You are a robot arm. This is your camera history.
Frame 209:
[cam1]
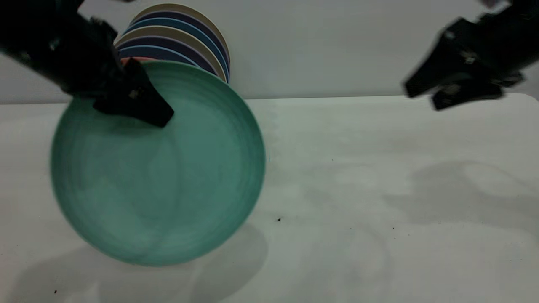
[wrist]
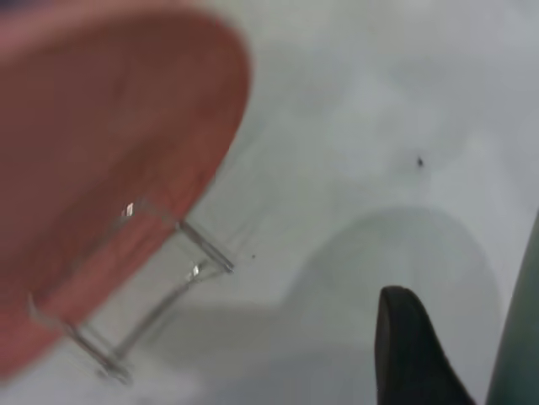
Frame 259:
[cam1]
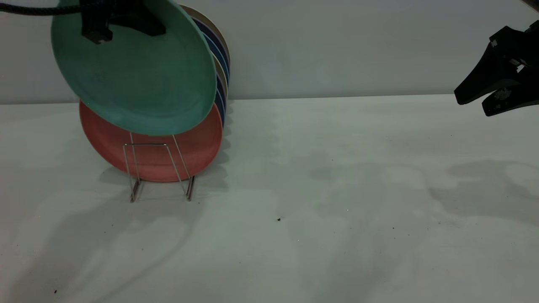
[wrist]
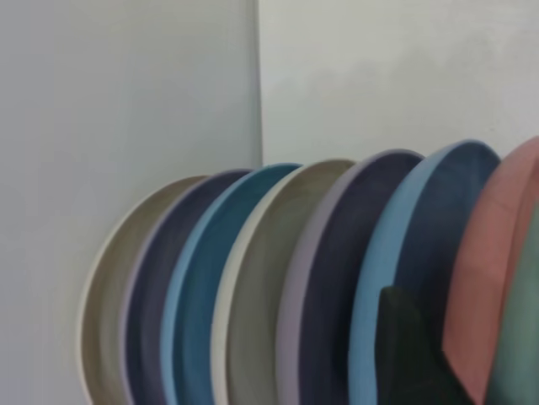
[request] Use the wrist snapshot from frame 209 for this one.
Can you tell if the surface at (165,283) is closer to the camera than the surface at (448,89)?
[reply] yes
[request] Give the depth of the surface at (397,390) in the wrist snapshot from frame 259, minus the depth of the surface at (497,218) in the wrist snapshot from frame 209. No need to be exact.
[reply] -251 millimetres
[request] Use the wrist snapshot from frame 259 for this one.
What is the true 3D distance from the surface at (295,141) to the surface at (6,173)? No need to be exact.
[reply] 228 millimetres
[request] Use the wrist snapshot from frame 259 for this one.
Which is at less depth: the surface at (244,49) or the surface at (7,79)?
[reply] the surface at (7,79)
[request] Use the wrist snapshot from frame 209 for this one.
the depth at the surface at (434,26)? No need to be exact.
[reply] 363 millimetres
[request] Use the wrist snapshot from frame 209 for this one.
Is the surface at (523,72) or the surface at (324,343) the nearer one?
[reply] the surface at (324,343)
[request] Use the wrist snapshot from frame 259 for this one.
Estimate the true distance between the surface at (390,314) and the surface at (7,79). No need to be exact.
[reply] 298 millimetres
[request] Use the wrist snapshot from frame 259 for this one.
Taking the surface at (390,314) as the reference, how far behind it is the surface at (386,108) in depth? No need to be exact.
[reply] 290 millimetres
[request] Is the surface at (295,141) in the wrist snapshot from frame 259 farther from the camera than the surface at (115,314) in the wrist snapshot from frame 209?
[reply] yes
